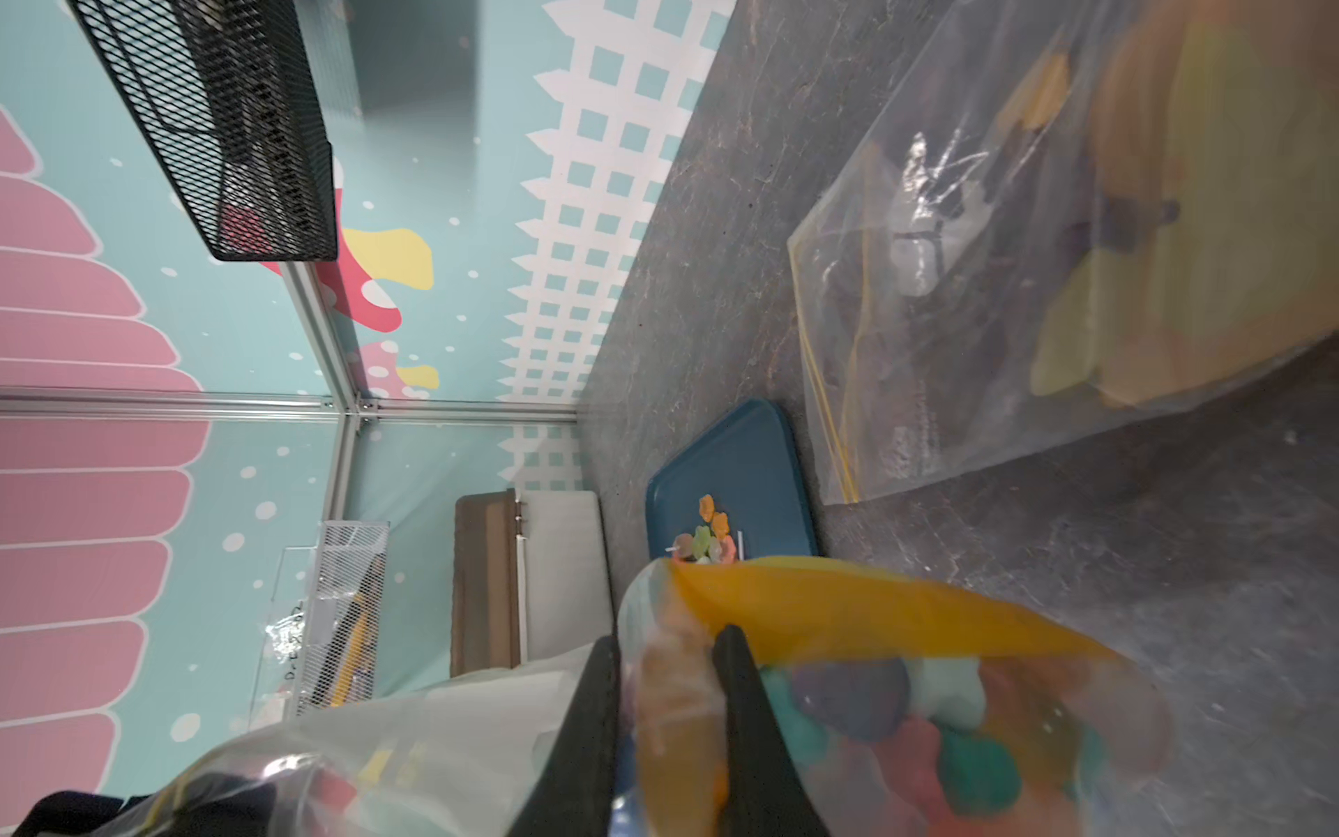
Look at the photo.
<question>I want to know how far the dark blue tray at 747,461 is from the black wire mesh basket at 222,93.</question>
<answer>426 mm.</answer>
